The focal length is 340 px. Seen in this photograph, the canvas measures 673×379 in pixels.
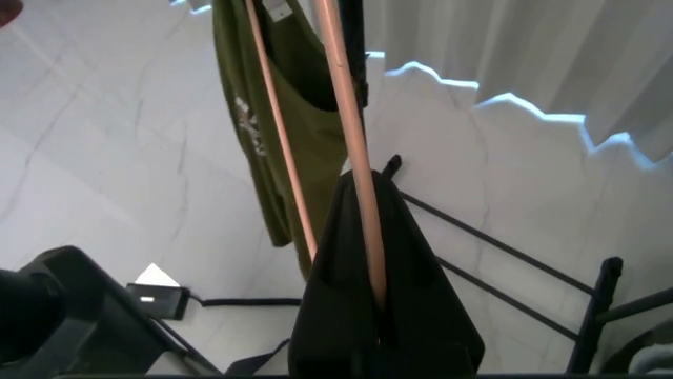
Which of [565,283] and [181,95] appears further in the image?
[181,95]

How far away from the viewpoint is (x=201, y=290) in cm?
109.8

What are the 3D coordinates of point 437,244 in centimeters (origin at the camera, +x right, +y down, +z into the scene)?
(33.4, 17.5, 108.0)

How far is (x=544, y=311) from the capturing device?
941 mm

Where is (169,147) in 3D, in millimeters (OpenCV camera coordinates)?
(-683, -175, 1427)

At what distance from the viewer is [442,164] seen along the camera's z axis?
123.0 centimetres

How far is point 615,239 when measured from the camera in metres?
1.014

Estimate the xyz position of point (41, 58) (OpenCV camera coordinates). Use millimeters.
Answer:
(-1628, -733, 1891)

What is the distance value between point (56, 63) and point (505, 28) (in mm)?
2209

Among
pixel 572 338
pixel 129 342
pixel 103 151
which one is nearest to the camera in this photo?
pixel 129 342

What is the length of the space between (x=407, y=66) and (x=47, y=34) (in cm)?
212.0

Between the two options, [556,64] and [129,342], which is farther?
[556,64]

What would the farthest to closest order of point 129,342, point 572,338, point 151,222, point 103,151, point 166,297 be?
1. point 103,151
2. point 151,222
3. point 166,297
4. point 572,338
5. point 129,342

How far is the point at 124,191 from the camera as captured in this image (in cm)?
134.1

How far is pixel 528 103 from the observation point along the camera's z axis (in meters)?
1.278

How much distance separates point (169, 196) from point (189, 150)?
22.2cm

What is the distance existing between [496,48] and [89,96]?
1829mm

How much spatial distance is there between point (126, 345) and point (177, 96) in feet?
4.827

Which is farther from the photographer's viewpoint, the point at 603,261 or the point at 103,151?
the point at 103,151

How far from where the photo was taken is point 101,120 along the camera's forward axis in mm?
1567

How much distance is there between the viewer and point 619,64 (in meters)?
0.996

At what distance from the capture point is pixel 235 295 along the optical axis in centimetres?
107.6

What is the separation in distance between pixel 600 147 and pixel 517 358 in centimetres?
78.8
